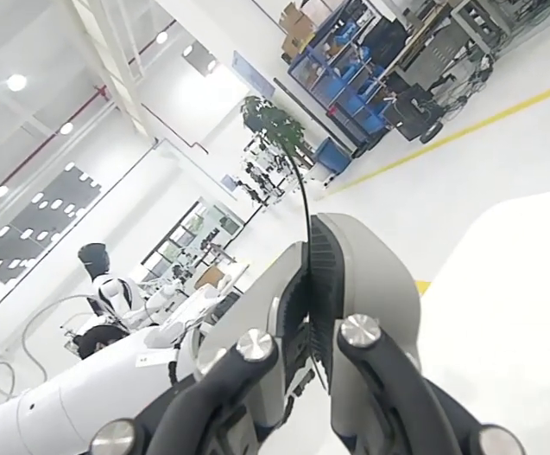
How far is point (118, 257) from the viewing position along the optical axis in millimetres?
6488

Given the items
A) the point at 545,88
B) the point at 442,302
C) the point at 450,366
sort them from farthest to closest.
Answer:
1. the point at 545,88
2. the point at 442,302
3. the point at 450,366

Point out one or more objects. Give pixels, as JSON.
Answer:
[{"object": "thin black plastic zip tie", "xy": [303, 192]}]

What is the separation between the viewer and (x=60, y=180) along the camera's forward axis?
253.44 inches

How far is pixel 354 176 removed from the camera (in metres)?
4.836

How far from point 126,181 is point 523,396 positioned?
691.5 centimetres

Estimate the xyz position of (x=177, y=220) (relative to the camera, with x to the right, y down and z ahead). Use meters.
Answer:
(-1.605, -0.102, 6.688)

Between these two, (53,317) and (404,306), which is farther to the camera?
(53,317)

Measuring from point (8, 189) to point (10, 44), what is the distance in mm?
2242

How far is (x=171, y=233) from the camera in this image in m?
6.483

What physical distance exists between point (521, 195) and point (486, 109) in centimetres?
144.6

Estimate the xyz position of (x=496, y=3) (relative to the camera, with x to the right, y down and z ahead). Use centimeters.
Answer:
(210.7, -210.2, 351.4)

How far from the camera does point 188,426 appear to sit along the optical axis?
6.9cm

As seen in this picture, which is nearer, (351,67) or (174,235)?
(351,67)

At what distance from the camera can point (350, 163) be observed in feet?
17.718

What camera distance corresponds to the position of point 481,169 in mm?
2261

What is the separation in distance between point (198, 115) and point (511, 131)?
17.814 ft

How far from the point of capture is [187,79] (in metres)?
6.713
